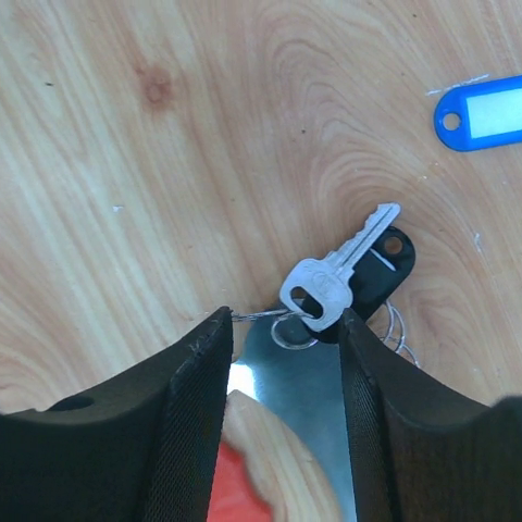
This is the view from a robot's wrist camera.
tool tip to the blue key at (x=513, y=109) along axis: 6.0 centimeters
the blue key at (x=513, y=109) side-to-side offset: 7.7 centimeters right
